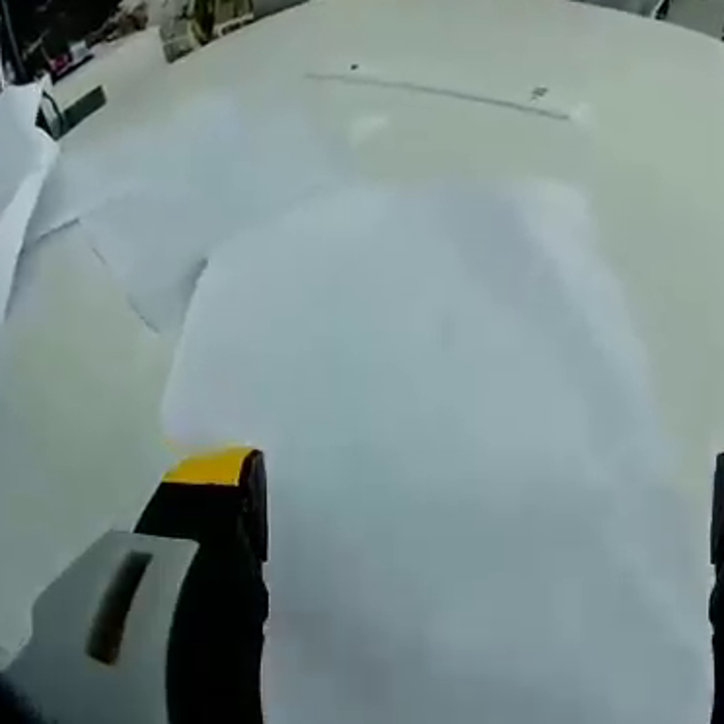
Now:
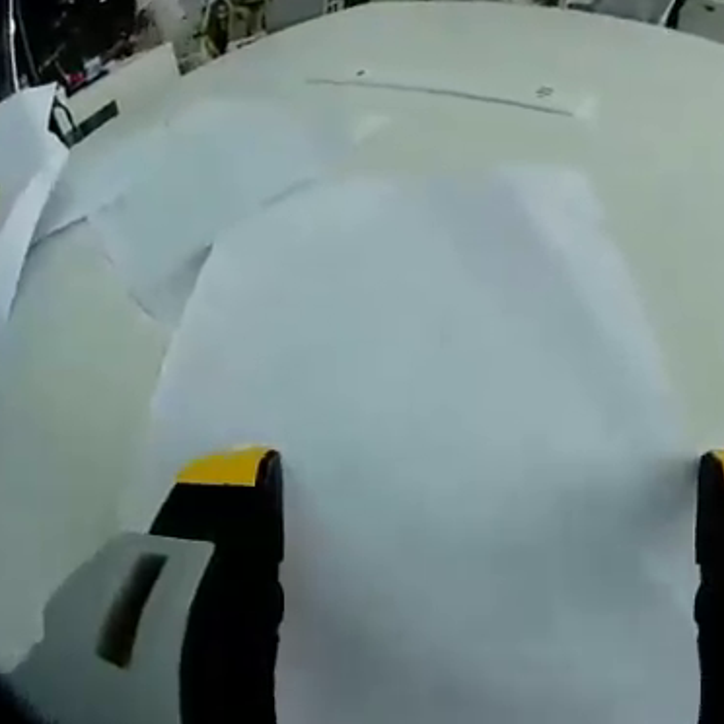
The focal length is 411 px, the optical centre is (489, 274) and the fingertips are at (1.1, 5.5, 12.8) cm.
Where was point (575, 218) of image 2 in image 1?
[569, 229]
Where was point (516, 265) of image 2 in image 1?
[512, 278]
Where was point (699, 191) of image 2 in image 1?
[690, 202]
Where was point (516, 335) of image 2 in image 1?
[512, 347]
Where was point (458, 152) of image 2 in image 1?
[454, 159]
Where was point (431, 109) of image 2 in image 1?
[425, 111]
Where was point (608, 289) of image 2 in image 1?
[600, 300]
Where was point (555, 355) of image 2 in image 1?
[550, 366]
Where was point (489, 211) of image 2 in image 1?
[486, 222]
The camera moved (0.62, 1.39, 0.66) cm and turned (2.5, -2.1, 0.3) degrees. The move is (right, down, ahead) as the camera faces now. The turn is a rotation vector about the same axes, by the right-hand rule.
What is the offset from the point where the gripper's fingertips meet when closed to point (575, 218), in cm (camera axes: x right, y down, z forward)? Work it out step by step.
Match in image 1: (569, 229)
Lens distortion: small
Without the rotation = (569, 229) rotated by (-2.5, 2.1, -0.3) degrees = (584, 246)
Disparity in y = 246 - 218 = 28 px
Pixels from centre = 246 - 274 = -28 px
Depth = (focal length * move down - pixels from centre * move ahead) / disparity = (411 * 1.39 - (-28) * 0.66) / 28 = (571.29 - (-18.48)) / 28 = 589.77 / 28 = 21.1 cm
Right of the camera = (x - centre x) * depth / focal length = (575 - 489) * 21.1 / 411 = 4.4 cm
Down from the camera = (y - centre y) * depth / focal length = (218 - 274) * 21.1 / 411 = -2.9 cm
Offset = (right, down, depth) - fingertips = (4.4, -2.9, 21.1) - (1.1, 5.5, 12.8) = (3.3, -8.4, 8.3) cm
Is that point where the fingertips would close? no
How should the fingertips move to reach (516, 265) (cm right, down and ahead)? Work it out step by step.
Match in image 1: (512, 278)
Lens distortion: small
Without the rotation = (512, 278) rotated by (-2.5, 2.1, -0.3) degrees = (527, 296)
Disparity in y = 296 - 265 = 31 px
Pixels from centre = 296 - 274 = 22 px
Depth = (focal length * move down - pixels from centre * move ahead) / disparity = (411 * 1.39 - 22 * 0.66) / 31 = (571.29 - 14.52) / 31 = 556.77 / 31 = 18.0 cm
Right of the camera = (x - centre x) * depth / focal length = (516 - 489) * 18.0 / 411 = 1.2 cm
Down from the camera = (y - centre y) * depth / focal length = (265 - 274) * 18.0 / 411 = -0.4 cm
Offset = (right, down, depth) - fingertips = (1.2, -0.4, 18.0) - (1.1, 5.5, 12.8) = (0.1, -5.9, 5.2) cm
Is that point where the fingertips would close? no
